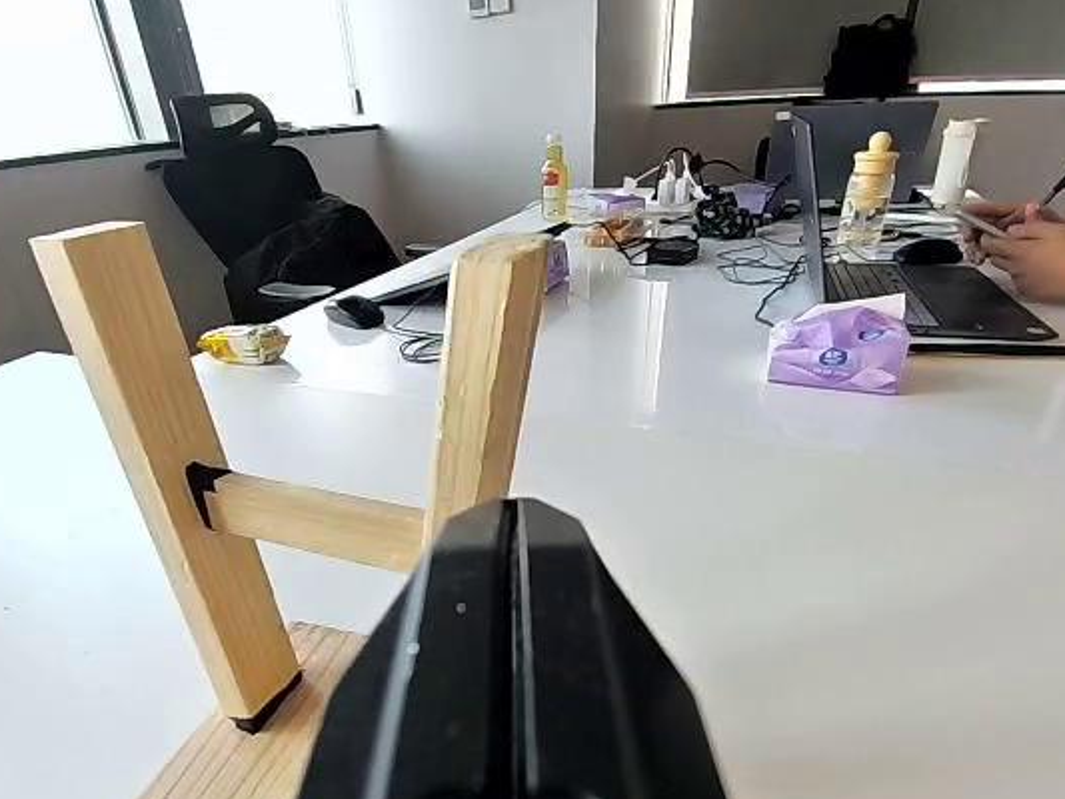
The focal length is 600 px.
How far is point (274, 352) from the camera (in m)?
0.751
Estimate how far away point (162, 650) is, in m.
0.356
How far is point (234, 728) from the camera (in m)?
0.292
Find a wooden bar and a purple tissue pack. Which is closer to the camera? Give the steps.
Wooden bar: pixel (100, 272), depth ≈ 20.6 cm
Purple tissue pack: pixel (852, 344), depth ≈ 59.1 cm
Compare the depths: 20.6 < 59.1
Answer: wooden bar
